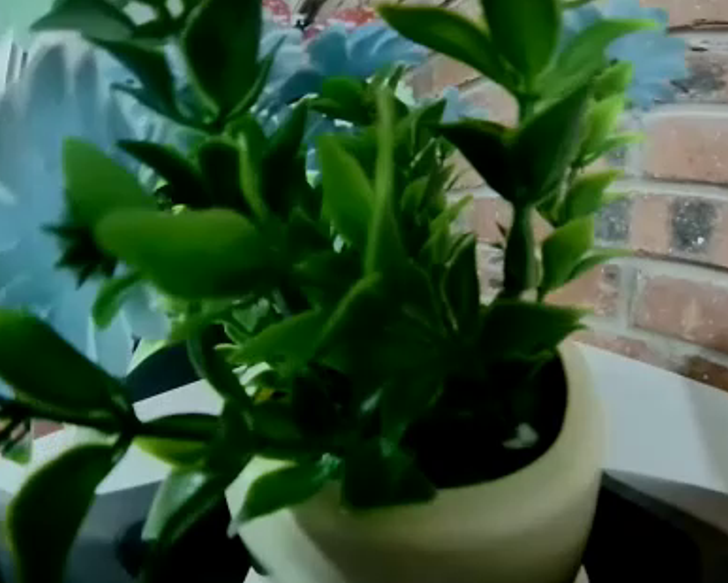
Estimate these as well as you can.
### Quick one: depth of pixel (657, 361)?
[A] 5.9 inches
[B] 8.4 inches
A

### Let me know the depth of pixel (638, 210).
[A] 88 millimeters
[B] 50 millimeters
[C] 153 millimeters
C

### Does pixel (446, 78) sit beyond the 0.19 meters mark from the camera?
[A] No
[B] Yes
B

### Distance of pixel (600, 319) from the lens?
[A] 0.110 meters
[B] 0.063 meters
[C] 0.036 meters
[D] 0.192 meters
D

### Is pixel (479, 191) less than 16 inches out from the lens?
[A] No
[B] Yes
B

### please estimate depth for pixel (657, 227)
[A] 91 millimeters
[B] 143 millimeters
B

